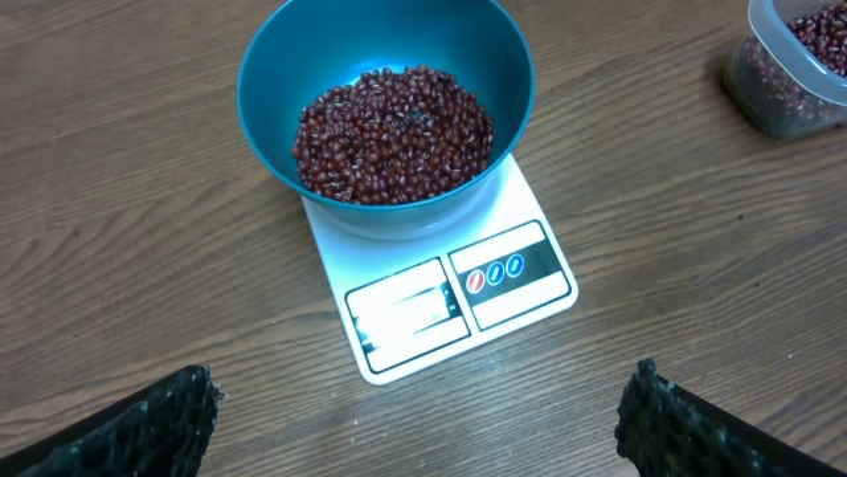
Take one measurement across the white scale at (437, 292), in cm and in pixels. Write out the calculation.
Physical size ≈ 15.2 cm
Edges: (334, 294), (547, 220)
Size in the image = √((547 - 334)² + (294 - 220)²) = 225 px
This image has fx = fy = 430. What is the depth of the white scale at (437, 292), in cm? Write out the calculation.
Distance = focal length × physical size / size in the image = 430 × 15.2 / 225 = 29.0 cm
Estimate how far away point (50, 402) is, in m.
0.283
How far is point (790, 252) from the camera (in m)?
0.306
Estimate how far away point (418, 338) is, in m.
0.275
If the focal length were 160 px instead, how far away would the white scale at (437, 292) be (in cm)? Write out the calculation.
Distance = focal length × physical size / size in the image = 160 × 15.2 / 225 = 10.8 cm
